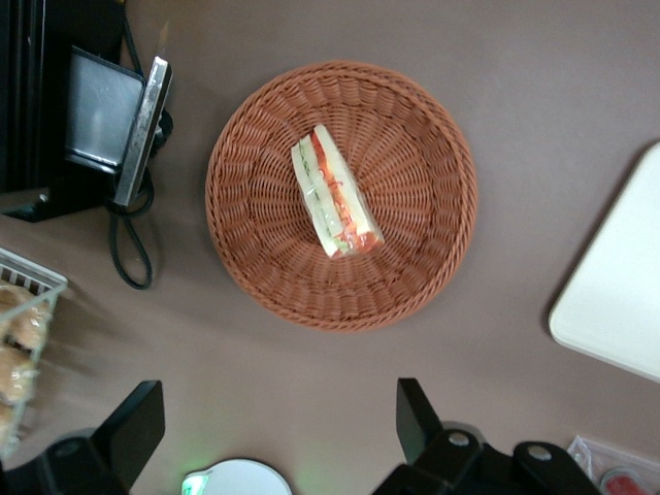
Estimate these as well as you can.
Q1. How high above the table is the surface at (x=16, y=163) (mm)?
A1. ~139 mm

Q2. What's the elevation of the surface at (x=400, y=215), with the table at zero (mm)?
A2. ~17 mm

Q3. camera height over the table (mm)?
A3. ~482 mm

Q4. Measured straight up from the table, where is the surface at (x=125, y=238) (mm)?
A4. ~0 mm

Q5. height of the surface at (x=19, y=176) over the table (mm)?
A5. ~137 mm

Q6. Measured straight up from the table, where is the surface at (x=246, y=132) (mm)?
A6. ~43 mm

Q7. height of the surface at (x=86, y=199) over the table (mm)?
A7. ~52 mm

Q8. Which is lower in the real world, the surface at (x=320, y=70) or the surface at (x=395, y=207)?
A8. The surface at (x=395, y=207)

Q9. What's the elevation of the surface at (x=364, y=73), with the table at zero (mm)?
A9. ~56 mm

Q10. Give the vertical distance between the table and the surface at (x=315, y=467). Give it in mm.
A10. ~0 mm

